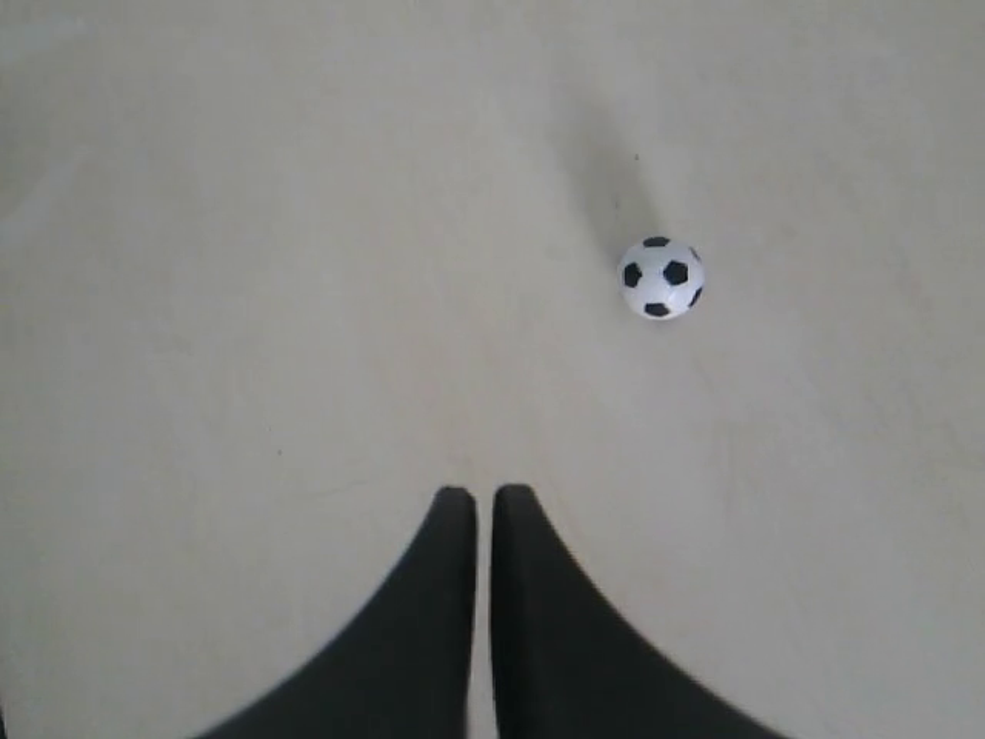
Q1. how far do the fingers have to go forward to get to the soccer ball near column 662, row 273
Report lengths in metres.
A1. 0.195 m

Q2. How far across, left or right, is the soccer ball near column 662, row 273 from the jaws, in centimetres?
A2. right by 7.2 cm

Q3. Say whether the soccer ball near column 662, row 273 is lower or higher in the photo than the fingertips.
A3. higher

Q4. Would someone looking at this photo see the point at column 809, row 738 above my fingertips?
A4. no

